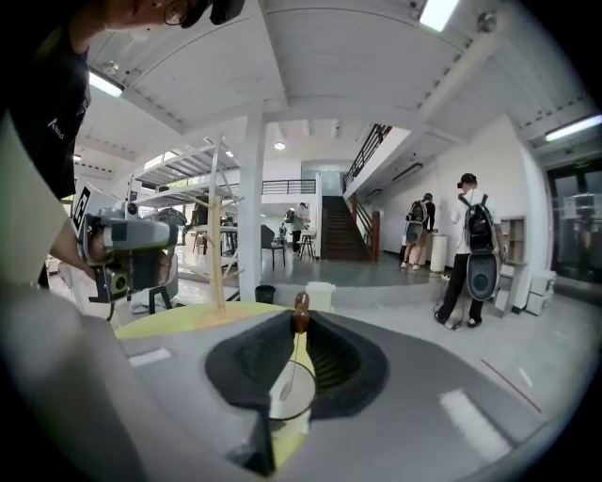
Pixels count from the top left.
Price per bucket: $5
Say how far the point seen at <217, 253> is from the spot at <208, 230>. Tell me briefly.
Looks like 1.17 m.

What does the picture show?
A fisheye view over a dark gripper shows a bright, white-walled room with metal shelving, a staircase and several people, some wearing backpacks.

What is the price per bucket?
The price is $5 per bucket.

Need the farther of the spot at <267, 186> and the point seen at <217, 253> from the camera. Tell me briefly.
The spot at <267, 186>.

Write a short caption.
A gripper's wide-angle view of people at work in a bright, two-level indoor space.

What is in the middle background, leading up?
It is a dark staircase with railings.

